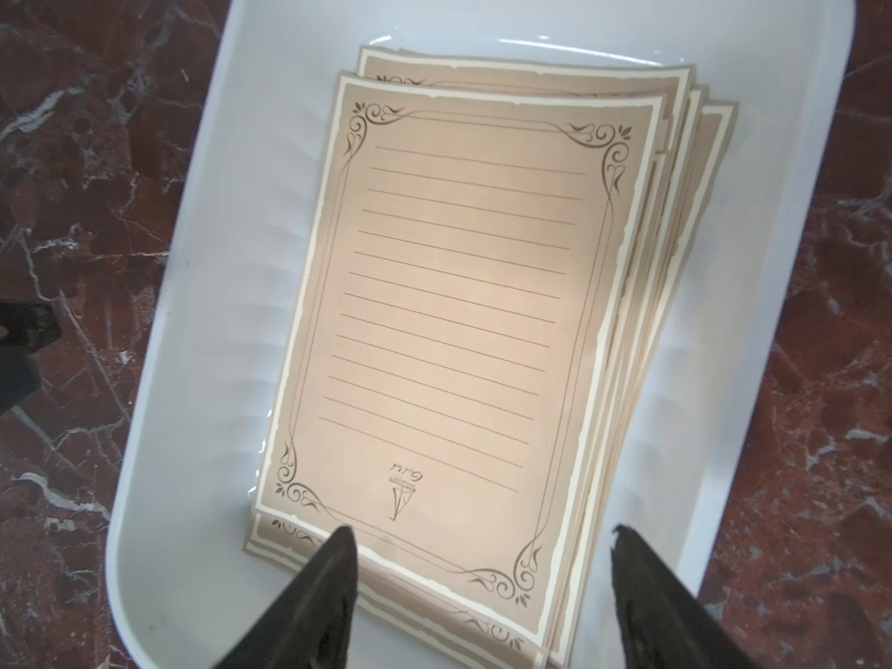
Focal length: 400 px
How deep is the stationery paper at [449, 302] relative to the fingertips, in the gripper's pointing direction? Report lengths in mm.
roughly 140 mm
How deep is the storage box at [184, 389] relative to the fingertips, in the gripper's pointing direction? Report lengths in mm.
roughly 107 mm
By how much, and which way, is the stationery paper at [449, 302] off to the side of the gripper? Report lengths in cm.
2.0 cm left
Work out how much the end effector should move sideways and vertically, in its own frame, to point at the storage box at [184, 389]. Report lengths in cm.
15.6 cm left; 3.7 cm down
